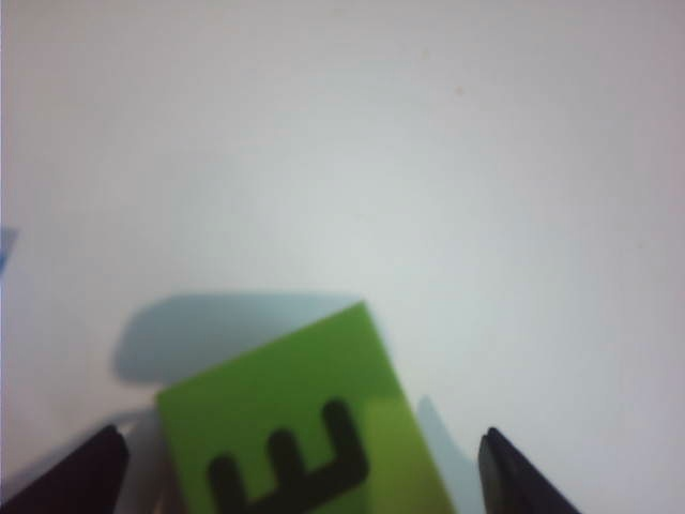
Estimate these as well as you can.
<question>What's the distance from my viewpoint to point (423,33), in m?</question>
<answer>About 0.212 metres.</answer>
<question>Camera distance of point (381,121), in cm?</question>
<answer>About 19.4 centimetres.</answer>
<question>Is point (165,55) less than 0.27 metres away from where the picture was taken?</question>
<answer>Yes.</answer>
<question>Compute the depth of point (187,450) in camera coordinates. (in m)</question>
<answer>About 0.100 metres.</answer>
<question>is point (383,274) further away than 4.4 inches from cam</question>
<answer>Yes.</answer>
